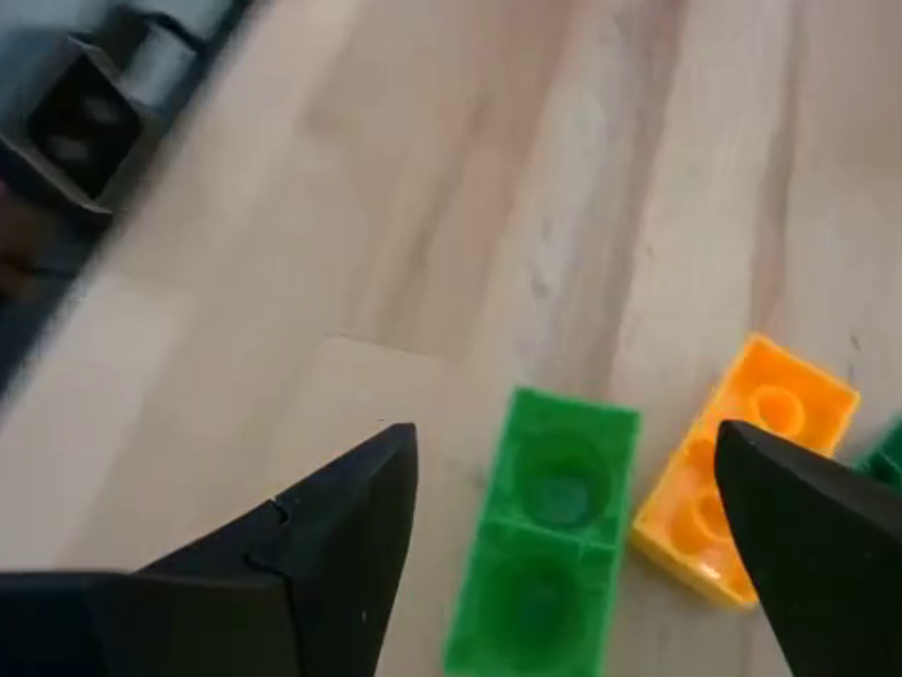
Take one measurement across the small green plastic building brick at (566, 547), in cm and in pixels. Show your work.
Real size ≈ 3.1 cm
Edges: (477, 528), (619, 559)
Size in the image = √((619 - 477)² + (559 - 528)²) = 145 px
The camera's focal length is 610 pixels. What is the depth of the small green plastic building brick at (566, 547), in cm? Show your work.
Distance = focal length × real size / size in the image = 610 × 3.1 / 145 = 13.0 cm
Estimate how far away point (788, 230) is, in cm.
20.3
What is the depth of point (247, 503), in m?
0.176
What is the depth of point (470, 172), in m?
0.220
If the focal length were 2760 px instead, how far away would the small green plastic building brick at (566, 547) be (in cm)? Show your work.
Distance = focal length × real size / size in the image = 2760 × 3.1 / 145 = 59.0 cm
